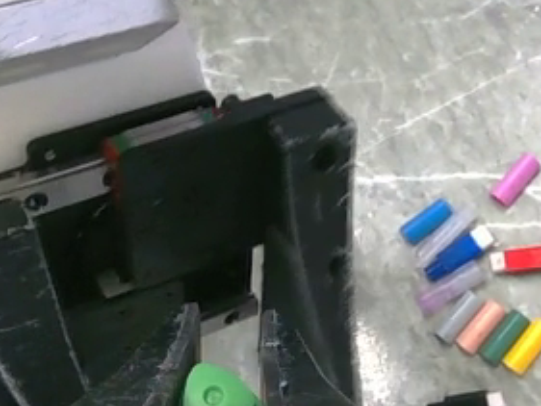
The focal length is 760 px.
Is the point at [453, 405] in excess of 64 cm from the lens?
No
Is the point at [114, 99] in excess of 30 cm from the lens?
No
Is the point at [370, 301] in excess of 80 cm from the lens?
No
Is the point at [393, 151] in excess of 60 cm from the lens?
No
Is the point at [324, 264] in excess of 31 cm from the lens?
No
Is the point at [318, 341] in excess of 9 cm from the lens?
Yes
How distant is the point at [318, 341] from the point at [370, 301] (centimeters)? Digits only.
24.7
